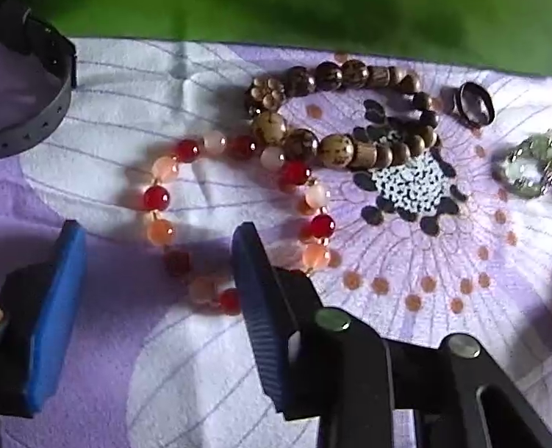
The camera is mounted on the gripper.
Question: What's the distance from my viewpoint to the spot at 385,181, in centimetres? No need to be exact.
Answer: Approx. 16 cm

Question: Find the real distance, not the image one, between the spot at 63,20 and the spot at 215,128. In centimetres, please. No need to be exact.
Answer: Approx. 7 cm

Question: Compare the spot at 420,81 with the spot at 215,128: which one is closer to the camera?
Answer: The spot at 215,128

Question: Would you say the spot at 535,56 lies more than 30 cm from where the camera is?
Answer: No

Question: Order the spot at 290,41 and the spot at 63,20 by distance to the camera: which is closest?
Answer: The spot at 63,20

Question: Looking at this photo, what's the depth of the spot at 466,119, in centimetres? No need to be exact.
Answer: Approx. 18 cm

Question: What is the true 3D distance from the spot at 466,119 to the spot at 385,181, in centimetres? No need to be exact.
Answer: Approx. 5 cm

